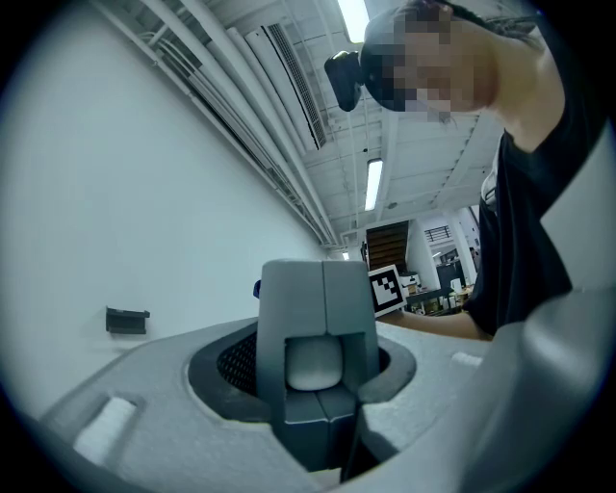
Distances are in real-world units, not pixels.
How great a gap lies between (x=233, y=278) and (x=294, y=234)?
1482 mm

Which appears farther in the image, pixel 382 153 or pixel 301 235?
pixel 301 235

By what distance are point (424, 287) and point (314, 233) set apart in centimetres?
328.9

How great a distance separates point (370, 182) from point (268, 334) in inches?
86.97

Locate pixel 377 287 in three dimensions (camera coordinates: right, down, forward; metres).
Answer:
(0.108, 0.063, 0.191)

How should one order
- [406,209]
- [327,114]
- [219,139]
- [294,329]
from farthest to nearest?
[406,209]
[327,114]
[219,139]
[294,329]

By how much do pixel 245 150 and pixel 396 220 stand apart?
3566 millimetres

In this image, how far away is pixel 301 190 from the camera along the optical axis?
1.89 m

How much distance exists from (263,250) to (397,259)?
176.40 inches

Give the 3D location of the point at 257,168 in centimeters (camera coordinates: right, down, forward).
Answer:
(-48.6, -80.4, 142.5)

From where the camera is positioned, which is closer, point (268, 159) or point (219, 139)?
point (219, 139)

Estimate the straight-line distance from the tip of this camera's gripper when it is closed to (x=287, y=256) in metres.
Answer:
1.84

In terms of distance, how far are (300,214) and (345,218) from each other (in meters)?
1.56

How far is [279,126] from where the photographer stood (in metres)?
1.07

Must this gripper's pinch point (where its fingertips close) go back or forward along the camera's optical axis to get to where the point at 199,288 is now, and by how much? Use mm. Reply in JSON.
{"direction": "forward", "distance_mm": 600}

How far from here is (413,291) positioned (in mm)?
3021

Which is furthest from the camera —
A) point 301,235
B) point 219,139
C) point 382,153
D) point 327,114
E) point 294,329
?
point 301,235

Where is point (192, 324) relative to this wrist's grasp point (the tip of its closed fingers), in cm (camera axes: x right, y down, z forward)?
(-58.8, 37.2, 49.2)

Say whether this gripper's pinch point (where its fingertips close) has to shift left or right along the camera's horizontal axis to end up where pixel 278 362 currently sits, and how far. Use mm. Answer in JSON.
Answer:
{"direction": "left", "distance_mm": 20}

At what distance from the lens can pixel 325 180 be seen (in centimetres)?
224.3

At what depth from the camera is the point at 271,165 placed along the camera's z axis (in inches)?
60.79

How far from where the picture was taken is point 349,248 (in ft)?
15.39

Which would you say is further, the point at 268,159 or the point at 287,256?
the point at 287,256

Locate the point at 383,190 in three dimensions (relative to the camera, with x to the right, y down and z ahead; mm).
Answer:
(1384, -921, 2224)

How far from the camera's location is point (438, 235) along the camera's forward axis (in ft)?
15.78

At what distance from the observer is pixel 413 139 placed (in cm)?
147.7

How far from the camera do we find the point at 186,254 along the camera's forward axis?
67.8cm
